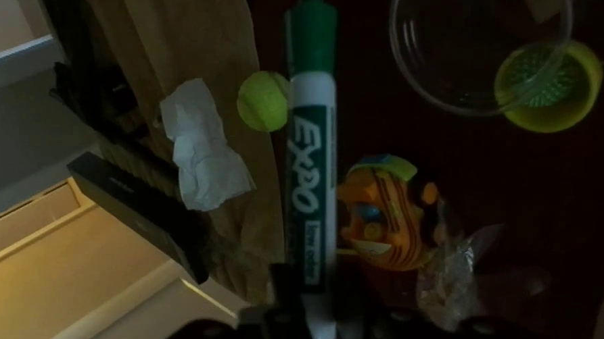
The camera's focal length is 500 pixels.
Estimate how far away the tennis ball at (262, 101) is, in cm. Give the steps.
Real span ≈ 6.1 cm
Edges: (260, 131), (265, 71)
Span in pixels = √((265 - 260)² + (131 - 71)²) = 60 px
Depth = focal length × real span / span in pixels = 500 × 6.1 / 60 = 50.8 cm
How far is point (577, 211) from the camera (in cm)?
38.1
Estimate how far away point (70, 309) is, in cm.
292.1
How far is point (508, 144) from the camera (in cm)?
39.4
